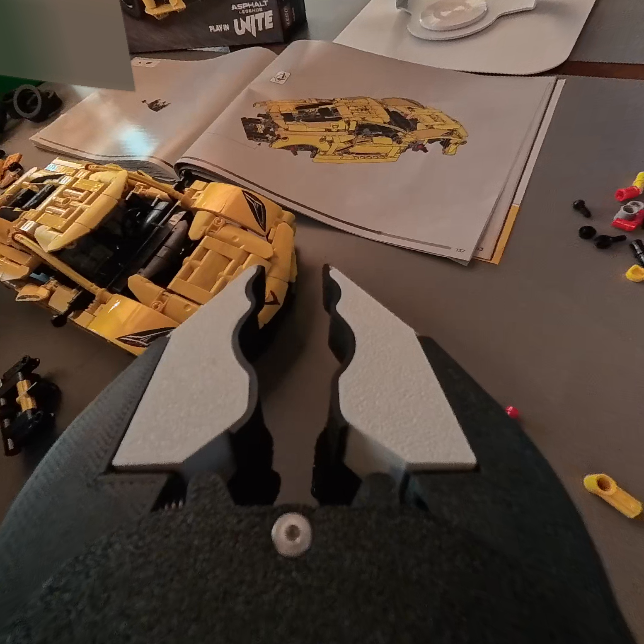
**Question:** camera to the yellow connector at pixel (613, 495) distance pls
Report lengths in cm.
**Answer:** 14.1

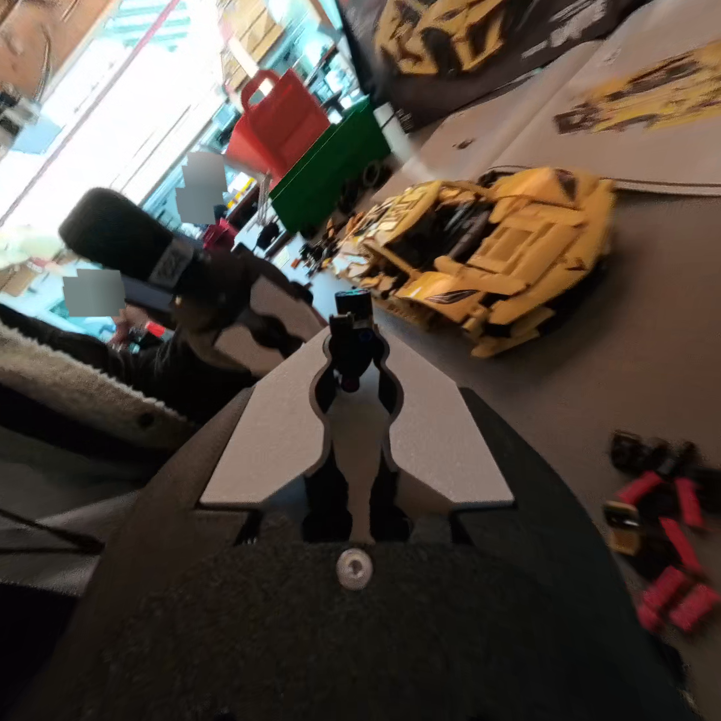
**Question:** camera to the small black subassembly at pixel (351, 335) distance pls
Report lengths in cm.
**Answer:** 12.0

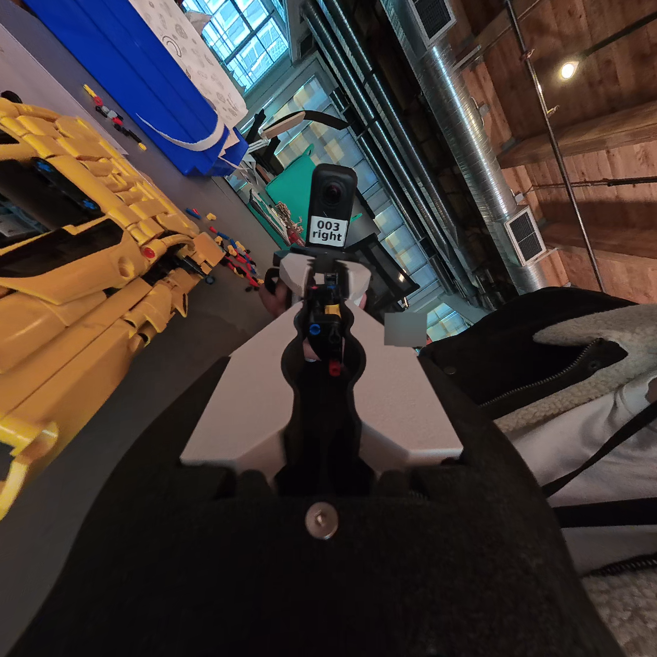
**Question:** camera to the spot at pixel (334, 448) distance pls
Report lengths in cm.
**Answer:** 25.5

